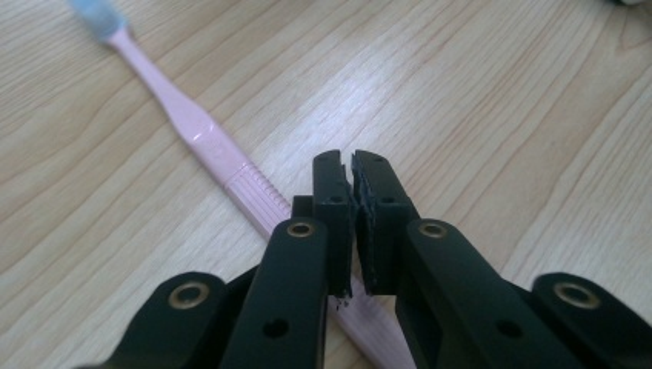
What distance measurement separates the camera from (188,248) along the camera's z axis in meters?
0.11

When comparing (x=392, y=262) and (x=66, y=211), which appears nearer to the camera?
(x=392, y=262)

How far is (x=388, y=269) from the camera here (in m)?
0.08

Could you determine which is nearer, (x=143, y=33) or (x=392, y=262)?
(x=392, y=262)

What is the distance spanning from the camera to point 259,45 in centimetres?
13.3

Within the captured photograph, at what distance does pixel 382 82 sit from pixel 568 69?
0.08 metres

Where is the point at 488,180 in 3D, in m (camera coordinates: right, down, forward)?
(0.060, -0.002, 0.122)

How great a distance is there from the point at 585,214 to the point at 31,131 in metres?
0.20

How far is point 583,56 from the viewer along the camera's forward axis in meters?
0.15

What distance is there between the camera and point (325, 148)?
121mm

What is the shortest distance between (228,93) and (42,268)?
8.1cm

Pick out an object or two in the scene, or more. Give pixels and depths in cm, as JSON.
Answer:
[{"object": "toothbrush", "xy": [208, 142], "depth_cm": 11.8}]

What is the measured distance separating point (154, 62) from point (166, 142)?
0.114 feet

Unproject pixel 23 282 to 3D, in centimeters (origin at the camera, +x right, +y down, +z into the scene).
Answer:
(-9.0, 2.9, 9.9)

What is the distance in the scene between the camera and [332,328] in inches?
3.57

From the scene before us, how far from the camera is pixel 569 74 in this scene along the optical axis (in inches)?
5.58

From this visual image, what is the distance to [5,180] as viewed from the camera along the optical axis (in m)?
0.11

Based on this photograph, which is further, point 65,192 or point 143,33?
point 143,33
